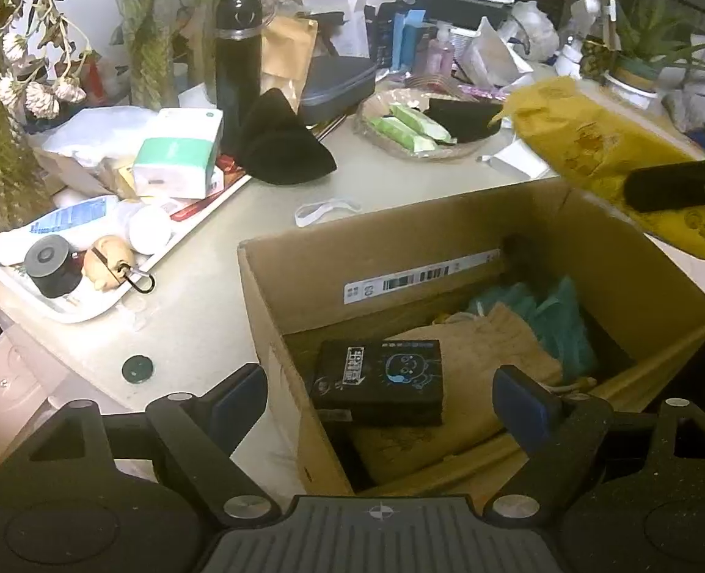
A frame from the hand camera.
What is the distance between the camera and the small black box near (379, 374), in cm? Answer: approximately 25.4 centimeters
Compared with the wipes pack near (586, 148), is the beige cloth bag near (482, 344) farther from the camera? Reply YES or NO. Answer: YES
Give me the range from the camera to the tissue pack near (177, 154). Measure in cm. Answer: approximately 48.8 centimeters
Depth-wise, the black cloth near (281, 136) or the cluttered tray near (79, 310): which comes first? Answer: the cluttered tray
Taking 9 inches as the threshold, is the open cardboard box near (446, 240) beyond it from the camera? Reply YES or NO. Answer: YES
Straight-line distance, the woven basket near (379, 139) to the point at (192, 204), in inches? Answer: approximately 12.8 inches
